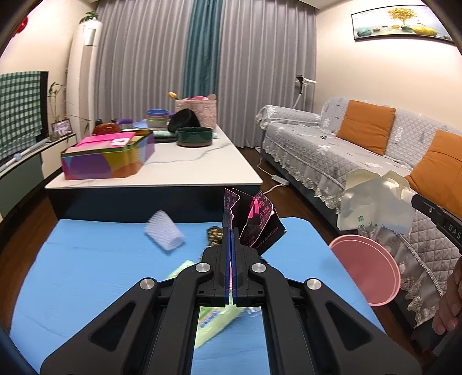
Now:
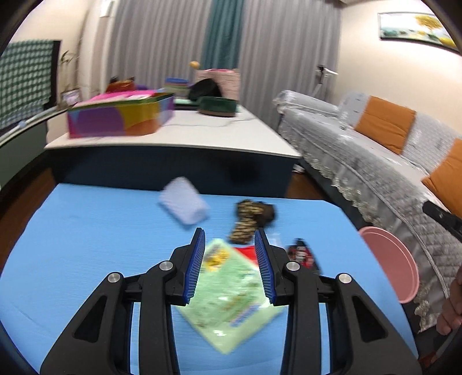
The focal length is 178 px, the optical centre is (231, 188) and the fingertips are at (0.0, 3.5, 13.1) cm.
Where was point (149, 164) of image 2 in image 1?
[134, 202]
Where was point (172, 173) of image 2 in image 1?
[154, 207]
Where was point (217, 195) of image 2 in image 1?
[193, 223]
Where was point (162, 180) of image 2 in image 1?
[147, 213]
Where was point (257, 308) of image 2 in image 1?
[218, 313]
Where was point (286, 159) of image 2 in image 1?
[250, 187]
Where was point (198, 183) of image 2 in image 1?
[177, 214]
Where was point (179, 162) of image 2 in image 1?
[159, 197]
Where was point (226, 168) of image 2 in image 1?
[200, 198]
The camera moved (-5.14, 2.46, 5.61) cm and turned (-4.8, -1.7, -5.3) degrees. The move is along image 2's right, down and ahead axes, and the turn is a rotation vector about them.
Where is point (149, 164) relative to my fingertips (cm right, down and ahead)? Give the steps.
Same point in image 1: (134, 202)
Lens distortion: too large to triangulate
Estimated depth: about 29.8 cm
Right of the camera: about -14.8 cm
Down from the camera: about -4.2 cm
Offset = (right, down, depth) - fingertips = (-14.8, -4.2, 29.8) - (0.0, 3.5, 13.1) = (-14.8, -7.7, 16.7) cm
Between the fingers? no
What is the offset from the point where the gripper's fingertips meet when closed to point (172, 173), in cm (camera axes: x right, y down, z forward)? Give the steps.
Same point in image 1: (154, 207)
Lens distortion: too large to triangulate
Estimated depth: about 31.4 cm
Right of the camera: about -10.7 cm
Down from the camera: about -2.6 cm
Offset = (right, down, depth) - fingertips = (-10.7, -2.6, 31.4) - (0.0, 3.5, 13.1) = (-10.7, -6.1, 18.3) cm
Between the fingers? no
